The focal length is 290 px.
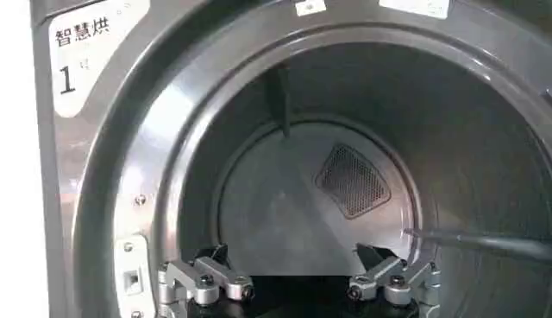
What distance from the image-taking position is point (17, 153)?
11.18 inches

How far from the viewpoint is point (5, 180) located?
0.279 m

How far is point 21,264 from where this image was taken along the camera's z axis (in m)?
0.264

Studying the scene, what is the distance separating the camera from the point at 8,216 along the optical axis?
27.2 cm

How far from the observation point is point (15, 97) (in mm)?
296
